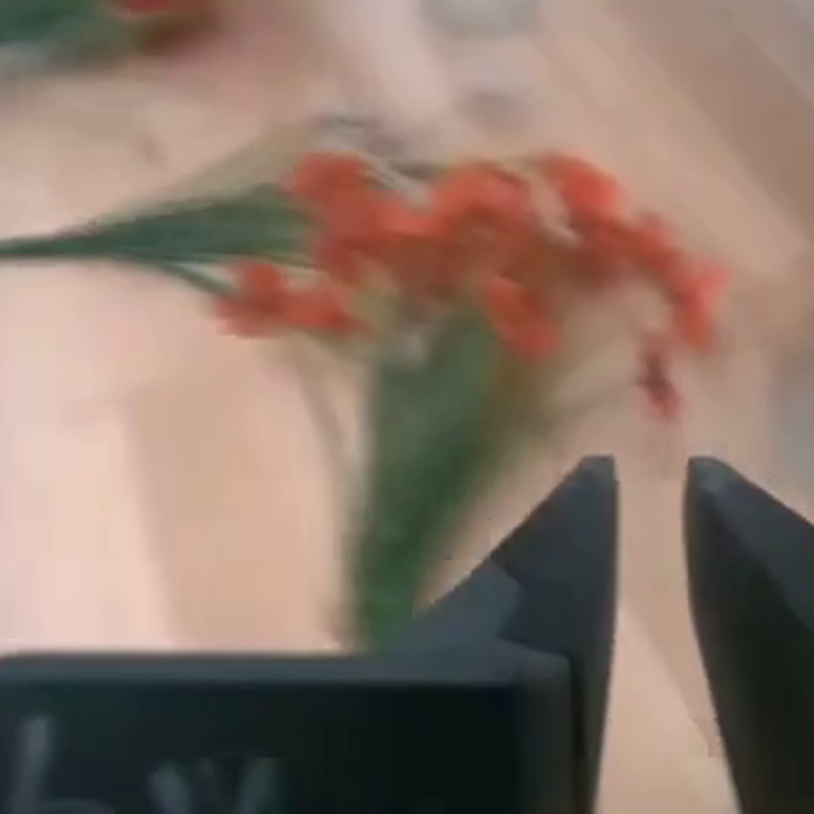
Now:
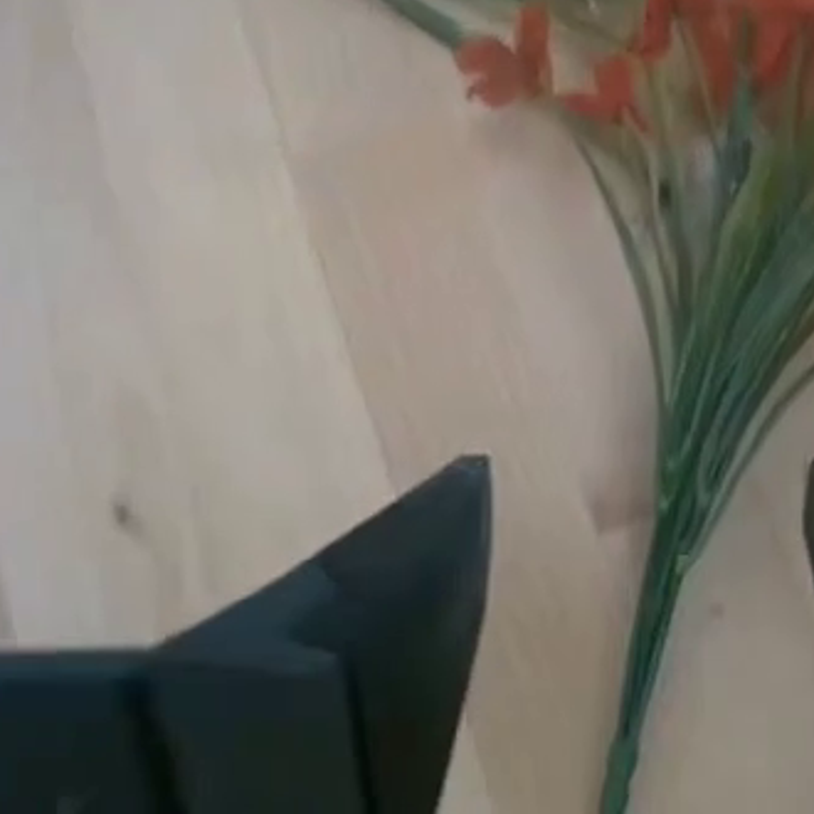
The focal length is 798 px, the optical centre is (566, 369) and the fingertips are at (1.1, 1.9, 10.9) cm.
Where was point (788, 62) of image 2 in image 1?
[462, 266]
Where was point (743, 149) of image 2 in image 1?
[441, 332]
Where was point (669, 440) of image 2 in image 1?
[375, 559]
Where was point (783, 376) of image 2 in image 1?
[471, 483]
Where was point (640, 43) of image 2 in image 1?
[341, 276]
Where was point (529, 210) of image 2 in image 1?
[285, 406]
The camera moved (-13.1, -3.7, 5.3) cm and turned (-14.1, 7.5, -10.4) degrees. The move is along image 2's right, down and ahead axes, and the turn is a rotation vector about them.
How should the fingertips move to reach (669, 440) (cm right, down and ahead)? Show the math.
In image 1: (375, 559)
Lens distortion: small
With the camera's turn undone = (375, 559) rotated by (14.1, -7.5, 10.4) degrees = (252, 316)
Disparity in x = 252 - 669 = -417 px
Pixels from centre = 252 - 566 = -314 px
Depth = (focal length × move right - pixels from centre × move ahead) / disparity = (798 × (-13.1) - (-314) × 5.3) / (-417) = (-10453.8 - (-1664.2)) / (-417) = -8789.6 / (-417) = 21.1 cm
Right of the camera = (x - centre x) × depth / focal length = (669 - 566) × 21.1 / 798 = 2.7 cm
Down from the camera = (y - centre y) × depth / focal length = (440 - 369) × 21.1 / 798 = 1.9 cm
From the fingertips = (right, down, depth) - fingertips = (2.7, 1.9, 21.1) - (1.1, 1.9, 10.9) = (1.6, 0.0, 10.2) cm
Between the fingers? no
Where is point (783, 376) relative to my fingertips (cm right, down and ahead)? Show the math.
In image 1: (471, 483)
Lens distortion: small
With the camera's turn undone = (471, 483) rotated by (14.1, -7.5, 10.4) degrees = (362, 258)
Disparity in x = 362 - 783 = -421 px
Pixels from centre = 362 - 566 = -204 px
Depth = (focal length × move right - pixels from centre × move ahead) / disparity = (798 × (-13.1) - (-204) × 5.3) / (-421) = (-10453.8 - (-1081.2)) / (-421) = -9372.6 / (-421) = 22.3 cm
Right of the camera = (x - centre x) × depth / focal length = (783 - 566) × 22.3 / 798 = 6.1 cm
Down from the camera = (y - centre y) × depth / focal length = (376 - 369) × 22.3 / 798 = 0.2 cm
From the fingertips = (right, down, depth) - fingertips = (6.1, 0.2, 22.3) - (1.1, 1.9, 10.9) = (5.0, -1.7, 11.4) cm
Between the fingers? no
